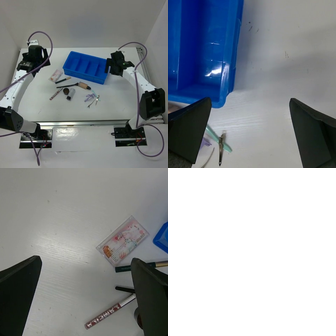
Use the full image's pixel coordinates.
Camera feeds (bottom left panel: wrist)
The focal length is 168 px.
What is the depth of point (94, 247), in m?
0.40
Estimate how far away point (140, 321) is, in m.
0.35
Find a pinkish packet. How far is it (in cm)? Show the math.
Pixel: (122, 241)
Opposite edges: (105, 257), (140, 224)
Size in the image = √((140 − 105)² + (257 − 224)²) = 48 px
Real size ≈ 11.3 cm
Distance = focal length × real size ÷ size in the image = 168 × 11.3 ÷ 48 = 39.6 cm
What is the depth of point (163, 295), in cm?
8.2
